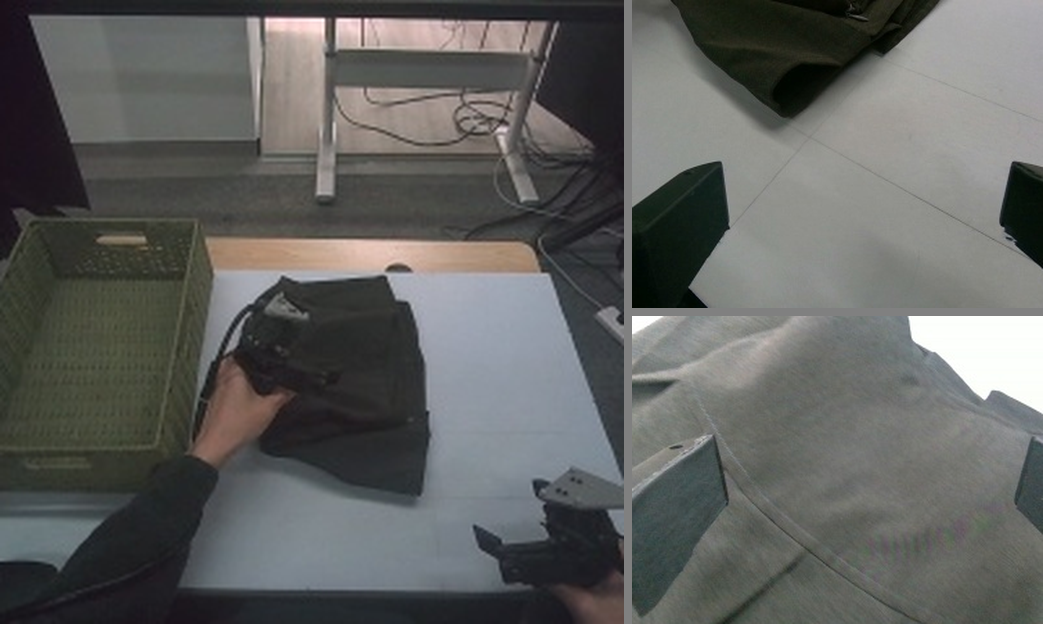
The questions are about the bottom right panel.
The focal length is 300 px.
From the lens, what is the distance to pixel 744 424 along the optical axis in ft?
0.461

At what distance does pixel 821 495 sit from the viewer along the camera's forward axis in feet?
0.448

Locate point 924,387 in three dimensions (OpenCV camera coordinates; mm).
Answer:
(51, -49, 174)

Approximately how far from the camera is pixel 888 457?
0.495 feet

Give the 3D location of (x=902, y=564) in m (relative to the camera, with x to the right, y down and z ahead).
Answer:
(0.028, 0.040, 0.127)

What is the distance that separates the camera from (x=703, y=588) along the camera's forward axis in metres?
0.118

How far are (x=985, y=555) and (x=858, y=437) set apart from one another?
81 mm

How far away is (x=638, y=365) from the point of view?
0.161 m

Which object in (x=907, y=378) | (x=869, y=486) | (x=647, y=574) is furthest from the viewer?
(x=907, y=378)

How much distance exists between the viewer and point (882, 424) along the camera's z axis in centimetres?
15.8

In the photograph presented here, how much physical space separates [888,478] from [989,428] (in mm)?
69

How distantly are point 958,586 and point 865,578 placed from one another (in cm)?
3.9

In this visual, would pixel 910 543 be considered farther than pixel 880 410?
No

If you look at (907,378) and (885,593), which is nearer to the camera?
(885,593)

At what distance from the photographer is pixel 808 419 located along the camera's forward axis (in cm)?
14.9

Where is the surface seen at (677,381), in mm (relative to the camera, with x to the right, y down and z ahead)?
(-76, -42, 145)

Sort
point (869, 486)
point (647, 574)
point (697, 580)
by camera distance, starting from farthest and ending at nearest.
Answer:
point (869, 486) → point (697, 580) → point (647, 574)

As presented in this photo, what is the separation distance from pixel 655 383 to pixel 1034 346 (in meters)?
0.298

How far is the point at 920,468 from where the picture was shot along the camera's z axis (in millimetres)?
150

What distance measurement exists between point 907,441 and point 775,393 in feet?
0.234

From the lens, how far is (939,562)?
0.127 metres

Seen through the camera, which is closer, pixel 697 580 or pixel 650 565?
pixel 650 565

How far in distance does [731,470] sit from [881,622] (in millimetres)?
89
